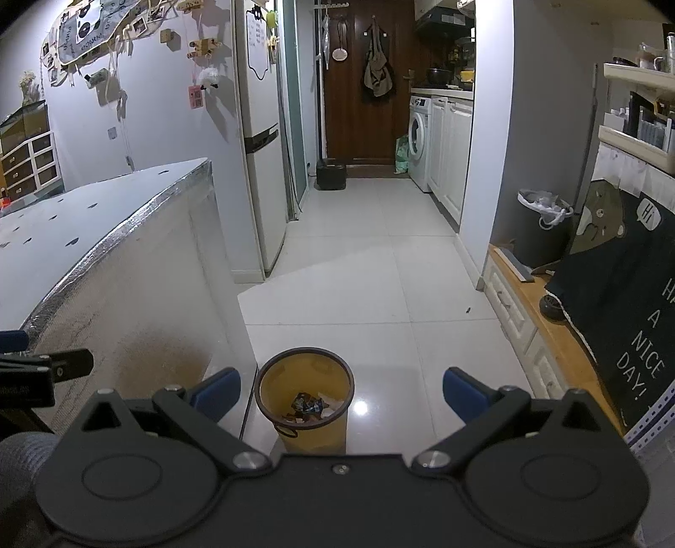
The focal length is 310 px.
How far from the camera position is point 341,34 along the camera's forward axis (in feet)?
7.609

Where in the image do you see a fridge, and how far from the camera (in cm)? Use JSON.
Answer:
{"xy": [262, 139], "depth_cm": 126.5}

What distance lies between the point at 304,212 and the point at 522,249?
1.568m

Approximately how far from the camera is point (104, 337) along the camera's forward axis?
323 millimetres

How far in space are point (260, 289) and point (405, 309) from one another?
2.283ft

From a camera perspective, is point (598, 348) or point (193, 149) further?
point (193, 149)

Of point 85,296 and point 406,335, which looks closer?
point 85,296

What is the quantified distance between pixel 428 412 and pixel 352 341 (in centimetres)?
41.5

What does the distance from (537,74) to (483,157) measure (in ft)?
1.682

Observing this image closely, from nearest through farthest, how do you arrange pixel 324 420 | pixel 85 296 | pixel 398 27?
pixel 85 296, pixel 324 420, pixel 398 27

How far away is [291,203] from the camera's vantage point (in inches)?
79.90

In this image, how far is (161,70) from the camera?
2.910ft

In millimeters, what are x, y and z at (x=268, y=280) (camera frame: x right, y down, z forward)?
(-390, -62, 1553)

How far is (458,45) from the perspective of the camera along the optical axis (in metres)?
2.174

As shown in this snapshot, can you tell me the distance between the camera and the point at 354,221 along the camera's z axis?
2095 mm

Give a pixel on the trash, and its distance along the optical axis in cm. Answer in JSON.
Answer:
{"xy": [309, 407], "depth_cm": 86.7}

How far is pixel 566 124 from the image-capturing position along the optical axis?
906 millimetres

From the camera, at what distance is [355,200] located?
7.879ft

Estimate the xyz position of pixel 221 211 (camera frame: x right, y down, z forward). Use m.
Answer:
(-0.562, -0.366, 1.308)

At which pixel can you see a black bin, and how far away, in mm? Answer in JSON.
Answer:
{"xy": [544, 227], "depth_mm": 1006}

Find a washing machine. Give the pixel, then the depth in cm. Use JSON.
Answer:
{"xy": [419, 141], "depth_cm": 239.2}
